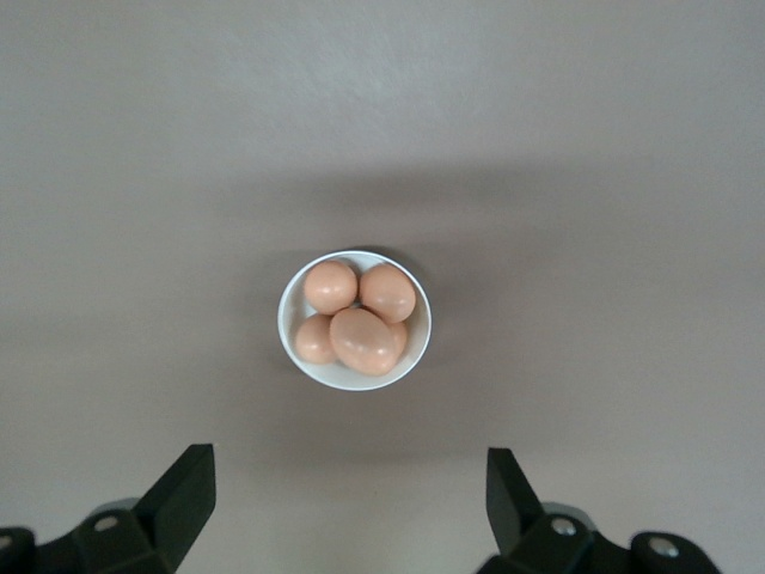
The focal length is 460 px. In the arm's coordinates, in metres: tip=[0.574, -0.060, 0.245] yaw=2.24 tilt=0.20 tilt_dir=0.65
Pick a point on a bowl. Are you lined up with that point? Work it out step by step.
Bowl: at (336, 376)
Going straight down, the gripper lands at: (369, 285)
Error right in the image ~ -0.030 m
Error up in the image ~ -0.082 m
Image right, in the arm's axes = (cos(yaw), sin(yaw)) = (cos(2.24), sin(2.24)) = (-0.620, 0.784)
Image up, in the arm's axes = (-sin(yaw), cos(yaw)) = (-0.784, -0.620)
Move = error right * image right + error up * image up = -0.030 * (-0.620, 0.784) + (-0.082) * (-0.784, -0.620) = (0.083, 0.027) m
Target = tip + move = (0.574, -0.060) + (0.083, 0.027) = (0.657, -0.033) m
Distance to move = sqrt(0.083**2 + 0.027**2) = 0.087 m
Lined up (within 0.02 m)? 0.087 >= 0.02, so no
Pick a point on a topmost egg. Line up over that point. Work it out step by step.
Topmost egg: at (386, 289)
Going straight down, the gripper lands at: (369, 285)
Error right in the image ~ 0.014 m
Error up in the image ~ -0.002 m
Image right, in the arm's axes = (cos(yaw), sin(yaw)) = (cos(2.24), sin(2.24)) = (-0.620, 0.784)
Image up, in the arm's axes = (-sin(yaw), cos(yaw)) = (-0.784, -0.620)
Move = error right * image right + error up * image up = 0.014 * (-0.620, 0.784) + (-0.002) * (-0.784, -0.620) = (-0.007, 0.012) m
Target = tip + move = (0.574, -0.060) + (-0.007, 0.012) = (0.567, -0.048) m
Distance to move = sqrt((-0.007)**2 + 0.012**2) = 0.014 m
Lined up before moving (within 0.02 m)? 0.014 < 0.02, so yes
